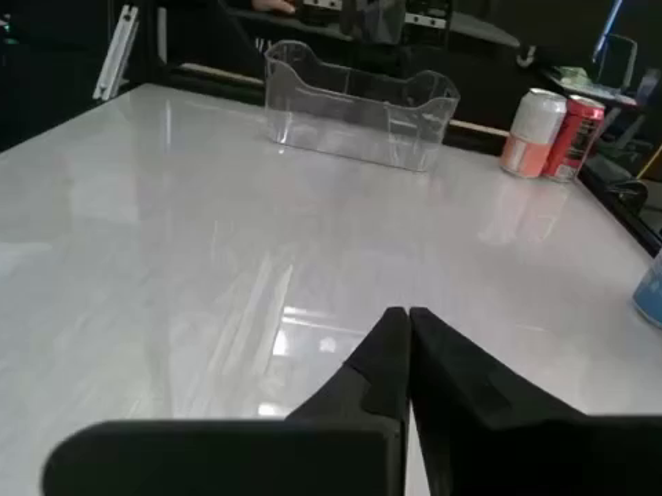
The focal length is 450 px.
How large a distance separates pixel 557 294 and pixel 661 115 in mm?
2780

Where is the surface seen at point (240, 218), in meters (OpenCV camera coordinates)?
(-0.084, -0.028, 0.432)

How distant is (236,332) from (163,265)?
91 millimetres

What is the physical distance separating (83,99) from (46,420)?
508 millimetres

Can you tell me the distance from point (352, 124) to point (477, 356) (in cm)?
51.1

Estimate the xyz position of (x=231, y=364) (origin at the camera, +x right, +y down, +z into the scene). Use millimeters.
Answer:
(-62, 74, 289)

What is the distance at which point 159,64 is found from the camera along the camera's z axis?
716mm

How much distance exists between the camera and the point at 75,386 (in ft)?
0.854

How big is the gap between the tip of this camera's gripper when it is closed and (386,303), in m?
0.255

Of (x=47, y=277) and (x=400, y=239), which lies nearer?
(x=47, y=277)

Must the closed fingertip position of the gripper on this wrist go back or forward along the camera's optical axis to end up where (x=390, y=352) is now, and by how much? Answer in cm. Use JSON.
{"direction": "back", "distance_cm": 2.8}

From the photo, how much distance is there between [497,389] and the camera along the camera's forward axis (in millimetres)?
64

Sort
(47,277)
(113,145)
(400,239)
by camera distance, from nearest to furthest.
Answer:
1. (47,277)
2. (400,239)
3. (113,145)

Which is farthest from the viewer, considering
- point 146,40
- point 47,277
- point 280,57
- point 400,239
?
point 146,40

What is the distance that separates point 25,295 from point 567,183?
0.689 m

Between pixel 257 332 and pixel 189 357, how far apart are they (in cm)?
4.7

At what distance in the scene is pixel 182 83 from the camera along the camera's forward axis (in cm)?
71.8

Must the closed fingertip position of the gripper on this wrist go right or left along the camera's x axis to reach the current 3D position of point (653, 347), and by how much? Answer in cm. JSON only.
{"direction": "right", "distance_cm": 26.2}

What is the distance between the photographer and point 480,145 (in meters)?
0.728

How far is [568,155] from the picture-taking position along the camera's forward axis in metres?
0.641

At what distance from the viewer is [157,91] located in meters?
0.695

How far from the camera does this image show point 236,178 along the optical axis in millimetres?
499

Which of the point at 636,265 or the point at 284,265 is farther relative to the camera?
the point at 636,265

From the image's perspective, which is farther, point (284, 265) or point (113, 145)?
point (113, 145)

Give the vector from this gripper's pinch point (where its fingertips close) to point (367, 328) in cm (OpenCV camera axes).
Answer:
(0.8, 4.1, 22.5)

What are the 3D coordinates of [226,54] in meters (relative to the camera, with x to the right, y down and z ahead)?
(-0.170, -0.320, 0.754)

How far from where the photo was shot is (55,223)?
1.241 feet
